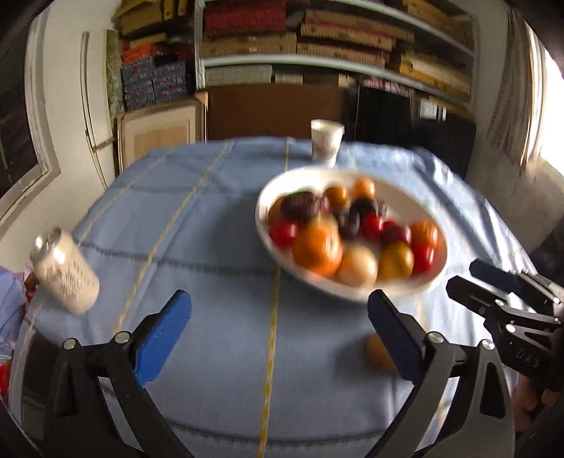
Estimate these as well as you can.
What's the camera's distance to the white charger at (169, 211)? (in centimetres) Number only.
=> Not in frame
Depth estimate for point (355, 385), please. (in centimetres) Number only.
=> 13.8
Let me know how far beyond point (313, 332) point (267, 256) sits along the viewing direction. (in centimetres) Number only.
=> 6.8
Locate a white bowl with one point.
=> (434, 278)
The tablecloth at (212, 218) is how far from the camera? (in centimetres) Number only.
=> 29.7
